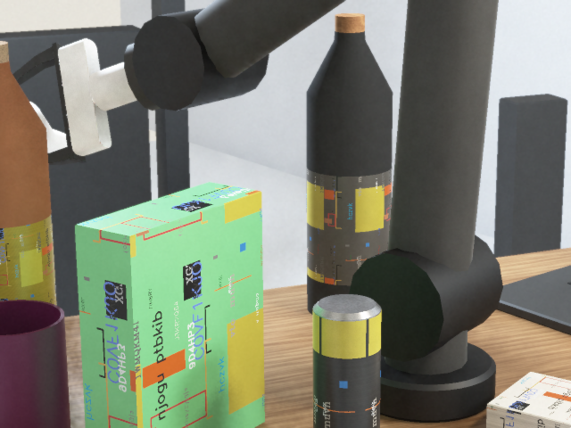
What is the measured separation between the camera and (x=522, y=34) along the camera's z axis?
4.081 m

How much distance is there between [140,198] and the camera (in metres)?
3.004

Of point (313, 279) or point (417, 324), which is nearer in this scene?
point (417, 324)

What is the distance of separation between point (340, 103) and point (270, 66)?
12.753ft

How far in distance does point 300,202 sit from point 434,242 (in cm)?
365.9

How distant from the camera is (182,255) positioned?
101.8 cm

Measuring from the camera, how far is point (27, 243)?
1.182m

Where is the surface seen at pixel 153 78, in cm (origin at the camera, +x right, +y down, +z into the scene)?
(-13.3, -13.6, 133.7)

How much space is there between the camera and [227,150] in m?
5.524

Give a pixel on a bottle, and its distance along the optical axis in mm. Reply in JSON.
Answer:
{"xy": [346, 161], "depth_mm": 1335}

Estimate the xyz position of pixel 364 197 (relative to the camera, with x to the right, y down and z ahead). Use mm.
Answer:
(80, -17, 1347)

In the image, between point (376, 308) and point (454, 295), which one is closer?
point (376, 308)

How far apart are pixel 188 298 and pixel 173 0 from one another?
1945mm

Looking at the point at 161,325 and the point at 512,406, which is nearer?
the point at 161,325

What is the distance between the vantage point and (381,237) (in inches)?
53.95

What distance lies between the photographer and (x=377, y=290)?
113.7cm

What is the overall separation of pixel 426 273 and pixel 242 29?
12.18 inches

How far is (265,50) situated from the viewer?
1.275 m
